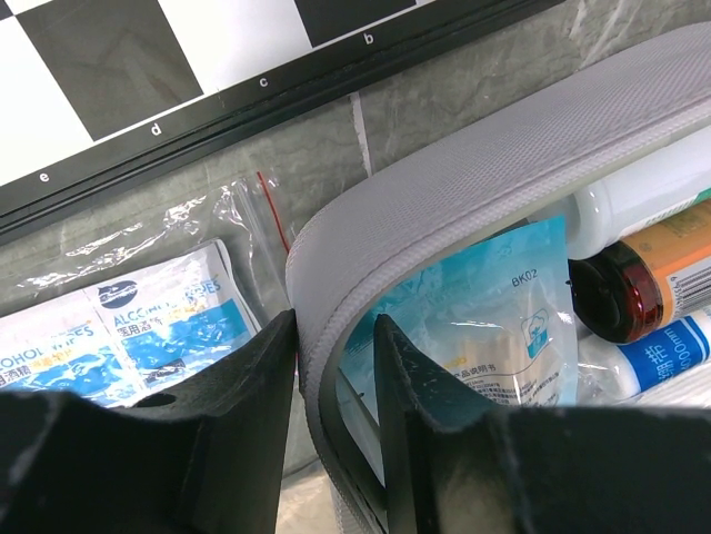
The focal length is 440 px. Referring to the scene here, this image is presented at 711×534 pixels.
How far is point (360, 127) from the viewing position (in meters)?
0.163

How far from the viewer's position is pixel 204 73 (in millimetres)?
128

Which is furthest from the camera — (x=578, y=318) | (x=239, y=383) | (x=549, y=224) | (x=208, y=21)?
(x=578, y=318)

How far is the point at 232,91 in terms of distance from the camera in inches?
5.18

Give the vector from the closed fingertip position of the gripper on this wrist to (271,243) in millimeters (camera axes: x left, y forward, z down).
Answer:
(26, 20, -28)

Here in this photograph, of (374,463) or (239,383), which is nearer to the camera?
(239,383)

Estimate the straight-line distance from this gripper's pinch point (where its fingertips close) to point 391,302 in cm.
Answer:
2.0

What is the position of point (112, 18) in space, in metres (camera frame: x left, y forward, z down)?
(0.067, 0.119, -0.069)

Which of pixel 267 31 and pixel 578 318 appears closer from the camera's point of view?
pixel 267 31

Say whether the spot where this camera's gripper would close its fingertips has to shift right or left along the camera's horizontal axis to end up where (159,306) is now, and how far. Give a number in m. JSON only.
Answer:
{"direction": "left", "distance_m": 0.067}

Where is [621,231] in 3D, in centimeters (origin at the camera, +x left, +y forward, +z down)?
(-9.0, 14.5, -1.3)

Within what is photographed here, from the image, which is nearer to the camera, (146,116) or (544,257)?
(146,116)

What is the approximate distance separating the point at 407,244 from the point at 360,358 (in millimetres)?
69

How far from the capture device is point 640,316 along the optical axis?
157mm

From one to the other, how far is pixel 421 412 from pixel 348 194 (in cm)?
10.3

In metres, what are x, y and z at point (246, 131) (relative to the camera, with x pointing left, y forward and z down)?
(0.034, 0.137, -0.044)

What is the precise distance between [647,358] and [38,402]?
0.688 feet

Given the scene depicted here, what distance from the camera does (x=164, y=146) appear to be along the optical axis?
13.3 cm

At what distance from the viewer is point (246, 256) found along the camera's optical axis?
0.169 metres

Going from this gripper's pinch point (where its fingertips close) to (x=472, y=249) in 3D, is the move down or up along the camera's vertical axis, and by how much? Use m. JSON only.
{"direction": "up", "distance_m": 0.025}

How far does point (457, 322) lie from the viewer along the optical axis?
0.523ft

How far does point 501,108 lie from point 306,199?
85 millimetres

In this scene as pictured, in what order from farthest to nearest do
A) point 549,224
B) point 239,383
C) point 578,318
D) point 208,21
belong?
point 578,318
point 549,224
point 208,21
point 239,383

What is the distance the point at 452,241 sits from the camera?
0.094 m

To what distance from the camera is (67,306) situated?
0.156 meters
